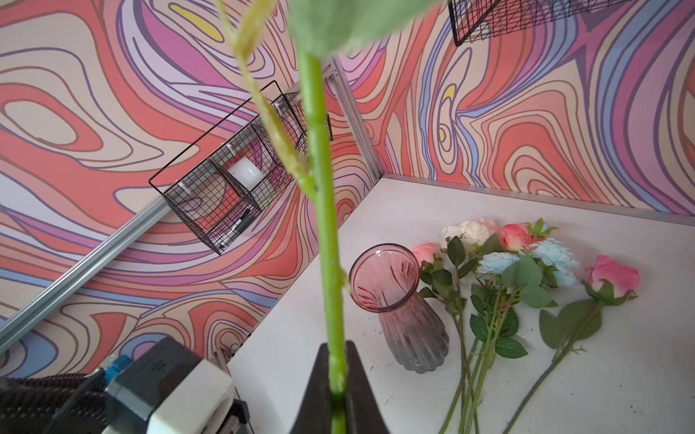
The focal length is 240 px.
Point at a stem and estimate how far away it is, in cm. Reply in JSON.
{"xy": [599, 305], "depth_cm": 36.0}
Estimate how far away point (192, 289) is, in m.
0.61
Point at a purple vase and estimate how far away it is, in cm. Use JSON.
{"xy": [384, 273], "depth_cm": 37.1}
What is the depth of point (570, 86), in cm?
40.7
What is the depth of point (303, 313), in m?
0.62
